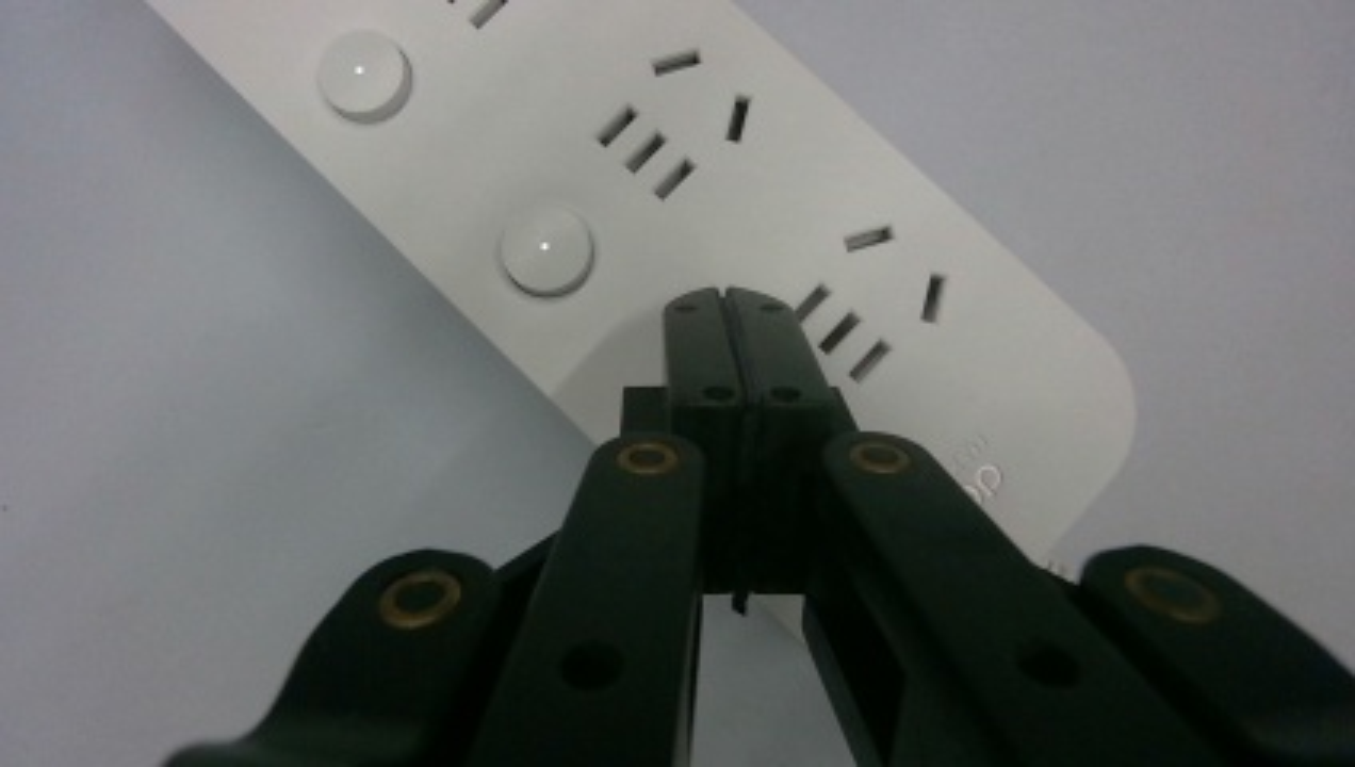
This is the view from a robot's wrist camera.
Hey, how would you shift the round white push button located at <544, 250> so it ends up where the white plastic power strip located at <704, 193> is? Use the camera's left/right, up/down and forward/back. 2.5 cm to the right, 1.0 cm up, 0.2 cm forward
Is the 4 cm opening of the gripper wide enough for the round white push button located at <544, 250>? yes
